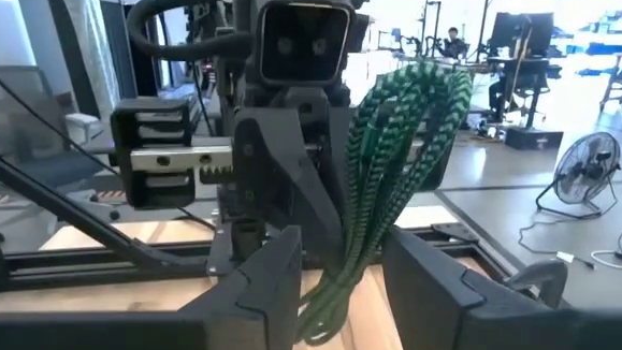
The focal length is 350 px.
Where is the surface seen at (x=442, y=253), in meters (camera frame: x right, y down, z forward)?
(0.031, 0.019, 0.083)

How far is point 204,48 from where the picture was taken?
0.213 meters

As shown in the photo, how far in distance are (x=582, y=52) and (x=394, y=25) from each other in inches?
96.01

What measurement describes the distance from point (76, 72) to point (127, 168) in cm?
522.6

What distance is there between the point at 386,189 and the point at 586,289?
7.343ft

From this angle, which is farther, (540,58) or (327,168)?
(540,58)

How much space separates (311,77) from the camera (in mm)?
195

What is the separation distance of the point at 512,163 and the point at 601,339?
403.4 cm

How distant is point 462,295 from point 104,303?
53.2 centimetres

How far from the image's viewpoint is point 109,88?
4.559 m

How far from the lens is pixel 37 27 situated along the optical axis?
164.33 inches

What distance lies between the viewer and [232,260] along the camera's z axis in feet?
1.708

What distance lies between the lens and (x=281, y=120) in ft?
0.536

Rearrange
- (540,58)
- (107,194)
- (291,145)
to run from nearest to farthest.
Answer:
1. (291,145)
2. (107,194)
3. (540,58)

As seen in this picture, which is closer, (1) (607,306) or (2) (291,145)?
(2) (291,145)

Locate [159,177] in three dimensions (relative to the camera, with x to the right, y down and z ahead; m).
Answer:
(-0.080, 0.001, 0.185)

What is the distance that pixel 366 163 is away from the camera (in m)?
0.106

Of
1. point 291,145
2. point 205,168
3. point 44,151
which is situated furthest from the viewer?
point 44,151

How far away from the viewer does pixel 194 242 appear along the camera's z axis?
0.579 m

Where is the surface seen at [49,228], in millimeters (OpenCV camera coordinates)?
(-1711, 349, 2270)

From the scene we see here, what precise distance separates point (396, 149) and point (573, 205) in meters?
3.229

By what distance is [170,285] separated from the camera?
1.659 ft

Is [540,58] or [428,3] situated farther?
[428,3]
